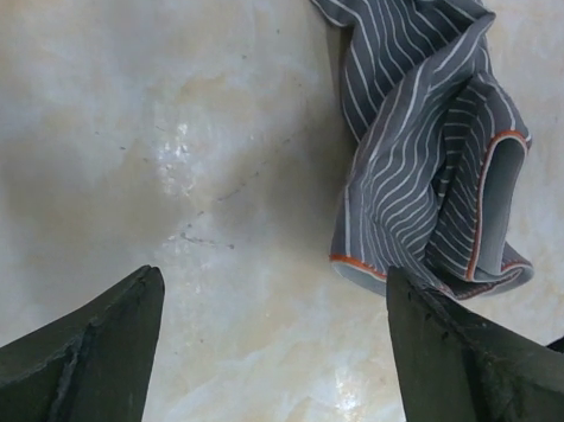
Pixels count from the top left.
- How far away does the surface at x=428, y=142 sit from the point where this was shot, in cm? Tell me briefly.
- The depth of the surface at x=428, y=142 is 21.6 centimeters.
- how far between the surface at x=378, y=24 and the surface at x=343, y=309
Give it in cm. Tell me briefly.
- The Euclidean distance from the surface at x=378, y=24 to the surface at x=343, y=309 measures 12.6 centimeters.
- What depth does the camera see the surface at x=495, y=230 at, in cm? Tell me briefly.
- In this image, the depth of the surface at x=495, y=230 is roughly 21.3 centimeters.
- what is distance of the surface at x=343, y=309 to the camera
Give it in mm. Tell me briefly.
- From where the picture was taken, the surface at x=343, y=309 is about 240 millimeters away.
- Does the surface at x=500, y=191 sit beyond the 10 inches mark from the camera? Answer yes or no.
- no
